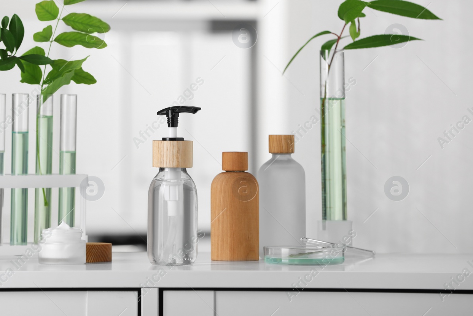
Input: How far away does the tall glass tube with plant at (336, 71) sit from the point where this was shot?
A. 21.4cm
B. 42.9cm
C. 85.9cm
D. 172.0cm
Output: C
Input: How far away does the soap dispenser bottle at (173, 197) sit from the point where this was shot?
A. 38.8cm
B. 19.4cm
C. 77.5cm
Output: C
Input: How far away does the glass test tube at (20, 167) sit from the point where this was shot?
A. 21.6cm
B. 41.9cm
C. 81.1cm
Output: C
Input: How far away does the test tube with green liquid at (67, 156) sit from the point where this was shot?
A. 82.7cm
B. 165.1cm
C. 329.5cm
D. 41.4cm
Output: A
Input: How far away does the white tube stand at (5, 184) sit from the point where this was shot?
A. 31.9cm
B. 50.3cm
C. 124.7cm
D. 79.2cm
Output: D
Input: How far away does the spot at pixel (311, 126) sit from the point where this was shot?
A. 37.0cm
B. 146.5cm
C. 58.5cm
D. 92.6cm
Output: D
